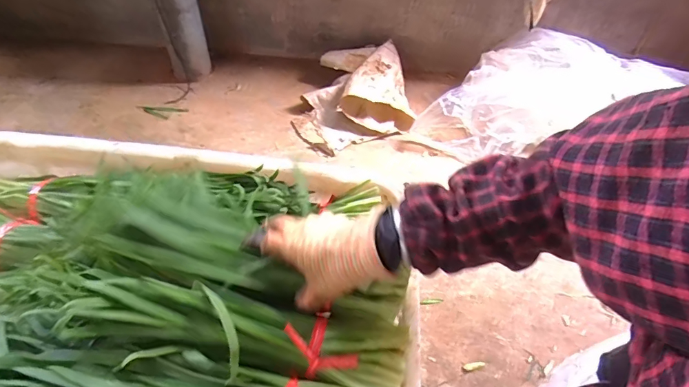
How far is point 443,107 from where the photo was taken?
1.035m

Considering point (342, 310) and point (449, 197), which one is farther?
point (342, 310)

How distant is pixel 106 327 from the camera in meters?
0.392

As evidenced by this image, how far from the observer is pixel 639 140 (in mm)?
208

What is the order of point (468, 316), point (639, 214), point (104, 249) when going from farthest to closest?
1. point (468, 316)
2. point (104, 249)
3. point (639, 214)

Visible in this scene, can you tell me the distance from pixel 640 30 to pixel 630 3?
11.8cm

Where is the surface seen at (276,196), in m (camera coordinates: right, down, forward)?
(-0.092, 0.004, 0.560)

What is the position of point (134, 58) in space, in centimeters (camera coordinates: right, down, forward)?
(-65.7, -42.4, 129.9)

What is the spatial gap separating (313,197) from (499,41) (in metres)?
0.889

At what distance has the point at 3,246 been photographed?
54.2cm

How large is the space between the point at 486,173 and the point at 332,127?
0.789 metres

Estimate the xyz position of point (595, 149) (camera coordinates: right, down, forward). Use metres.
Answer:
(0.145, -0.025, 0.239)

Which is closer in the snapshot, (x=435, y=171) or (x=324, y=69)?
(x=435, y=171)

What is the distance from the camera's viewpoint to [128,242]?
0.436 metres

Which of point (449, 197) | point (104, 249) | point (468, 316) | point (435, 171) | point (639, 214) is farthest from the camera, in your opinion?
point (435, 171)

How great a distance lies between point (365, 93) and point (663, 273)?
957 mm

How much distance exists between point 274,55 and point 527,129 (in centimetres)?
78.4

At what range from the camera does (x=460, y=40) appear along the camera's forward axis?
1218 millimetres

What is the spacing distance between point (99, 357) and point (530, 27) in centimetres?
115.0

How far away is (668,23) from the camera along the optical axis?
110.4 centimetres

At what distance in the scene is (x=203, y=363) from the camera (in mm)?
384

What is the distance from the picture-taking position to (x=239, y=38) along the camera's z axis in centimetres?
127.1

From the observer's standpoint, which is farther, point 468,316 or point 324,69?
point 324,69
